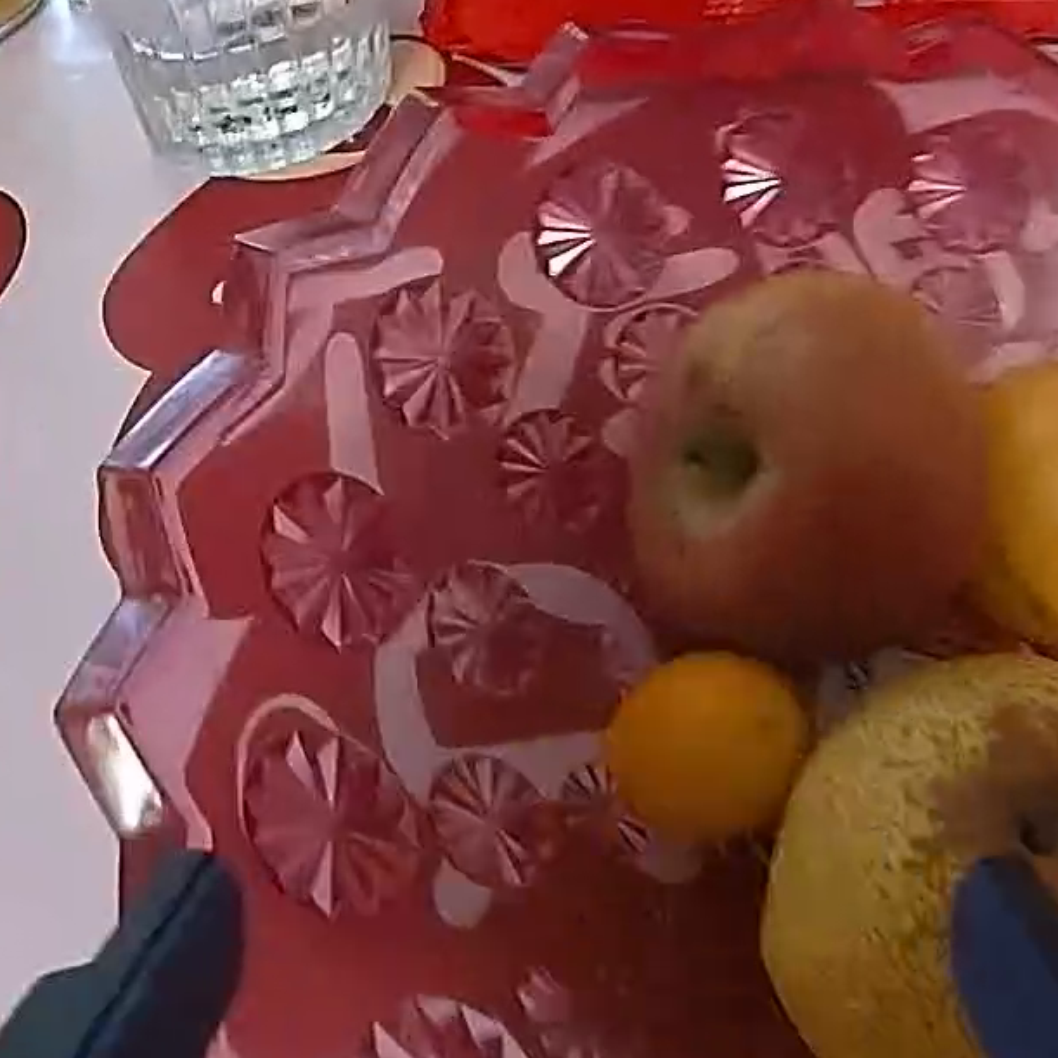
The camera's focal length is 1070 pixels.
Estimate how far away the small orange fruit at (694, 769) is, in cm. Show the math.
Real size ≈ 3.1 cm
Edge pixels: (666, 833), (744, 657)
Size in pixels = √((744 - 666)² + (833 - 657)²) = 193 px
Depth = focal length · real size / size in pixels = 1070 · 3.1 / 193 = 17.2 cm
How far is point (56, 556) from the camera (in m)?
0.215
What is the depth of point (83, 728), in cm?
12.4
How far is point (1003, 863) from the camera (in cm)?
10.6
